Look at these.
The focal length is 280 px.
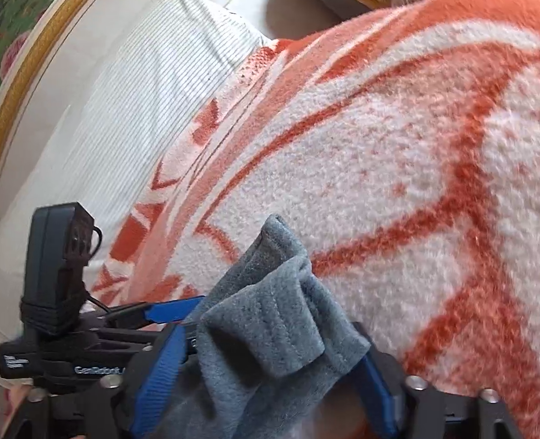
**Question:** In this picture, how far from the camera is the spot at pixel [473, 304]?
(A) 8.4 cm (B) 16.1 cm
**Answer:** (A) 8.4 cm

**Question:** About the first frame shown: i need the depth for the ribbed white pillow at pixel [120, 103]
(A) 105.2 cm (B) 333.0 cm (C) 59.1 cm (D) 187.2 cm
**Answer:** (C) 59.1 cm

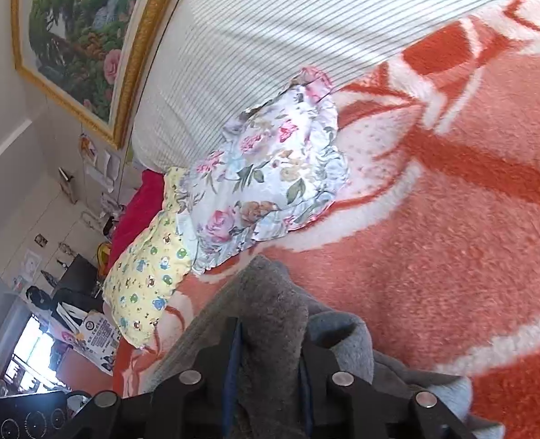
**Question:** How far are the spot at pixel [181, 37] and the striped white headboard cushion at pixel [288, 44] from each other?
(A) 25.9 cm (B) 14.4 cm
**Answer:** (A) 25.9 cm

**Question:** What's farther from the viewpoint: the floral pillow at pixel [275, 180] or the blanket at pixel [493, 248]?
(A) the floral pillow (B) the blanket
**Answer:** (A) the floral pillow

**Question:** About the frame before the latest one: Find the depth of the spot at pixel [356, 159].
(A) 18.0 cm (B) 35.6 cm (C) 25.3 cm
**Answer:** (A) 18.0 cm

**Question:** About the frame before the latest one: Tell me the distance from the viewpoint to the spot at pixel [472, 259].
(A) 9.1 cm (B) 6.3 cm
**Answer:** (A) 9.1 cm

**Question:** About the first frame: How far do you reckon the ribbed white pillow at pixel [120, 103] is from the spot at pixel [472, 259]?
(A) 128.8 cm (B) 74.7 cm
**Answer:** (B) 74.7 cm

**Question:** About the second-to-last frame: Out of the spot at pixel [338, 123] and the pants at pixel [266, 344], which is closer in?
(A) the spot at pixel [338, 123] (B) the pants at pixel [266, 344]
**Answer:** (B) the pants at pixel [266, 344]

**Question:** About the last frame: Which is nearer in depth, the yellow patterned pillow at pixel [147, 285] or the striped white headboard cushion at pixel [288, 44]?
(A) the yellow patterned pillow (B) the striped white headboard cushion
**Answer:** (B) the striped white headboard cushion

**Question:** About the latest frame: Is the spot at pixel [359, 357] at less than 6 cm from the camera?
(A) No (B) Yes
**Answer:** (A) No

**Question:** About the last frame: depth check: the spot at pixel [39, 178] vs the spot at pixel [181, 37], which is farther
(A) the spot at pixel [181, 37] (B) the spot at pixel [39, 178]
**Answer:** (B) the spot at pixel [39, 178]

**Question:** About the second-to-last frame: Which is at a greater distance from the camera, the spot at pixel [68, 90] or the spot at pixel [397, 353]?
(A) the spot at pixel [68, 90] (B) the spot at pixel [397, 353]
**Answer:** (A) the spot at pixel [68, 90]

